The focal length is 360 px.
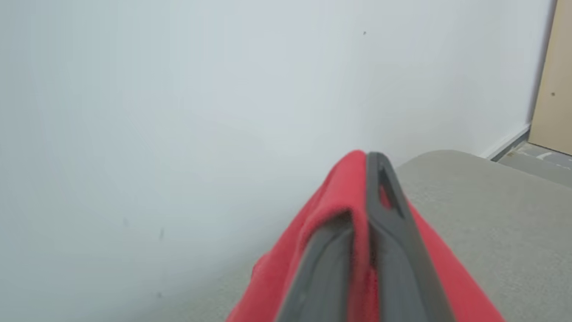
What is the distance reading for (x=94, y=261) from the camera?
0.489m

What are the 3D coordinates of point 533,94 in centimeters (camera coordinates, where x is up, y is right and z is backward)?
(24.6, 90.9, -117.4)

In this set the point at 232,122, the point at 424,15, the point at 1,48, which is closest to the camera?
the point at 1,48

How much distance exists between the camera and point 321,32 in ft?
1.854

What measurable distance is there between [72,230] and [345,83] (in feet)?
1.455

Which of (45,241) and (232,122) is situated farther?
(232,122)

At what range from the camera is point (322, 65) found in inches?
23.19

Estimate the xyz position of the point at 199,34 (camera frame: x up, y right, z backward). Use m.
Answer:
(0.157, -0.104, -0.468)

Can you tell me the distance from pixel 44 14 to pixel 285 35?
0.276 meters

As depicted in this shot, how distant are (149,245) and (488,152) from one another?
102.2cm

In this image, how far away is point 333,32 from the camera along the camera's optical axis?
0.577 metres

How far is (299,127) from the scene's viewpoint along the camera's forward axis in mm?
606

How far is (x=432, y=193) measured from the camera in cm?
53.1

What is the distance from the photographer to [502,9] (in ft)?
2.789

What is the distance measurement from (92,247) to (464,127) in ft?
2.871

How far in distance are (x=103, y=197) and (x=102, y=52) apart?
16.9 cm

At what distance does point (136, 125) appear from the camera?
465 mm

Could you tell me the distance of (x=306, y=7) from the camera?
0.533 m

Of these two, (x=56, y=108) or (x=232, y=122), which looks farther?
(x=232, y=122)

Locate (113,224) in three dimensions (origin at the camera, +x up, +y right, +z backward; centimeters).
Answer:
(-7.9, -20.9, -48.8)

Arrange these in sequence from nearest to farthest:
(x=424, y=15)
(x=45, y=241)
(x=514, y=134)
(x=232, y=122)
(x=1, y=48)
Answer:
1. (x=1, y=48)
2. (x=45, y=241)
3. (x=232, y=122)
4. (x=424, y=15)
5. (x=514, y=134)

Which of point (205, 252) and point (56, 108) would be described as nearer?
point (56, 108)

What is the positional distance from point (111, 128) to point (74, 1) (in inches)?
5.35
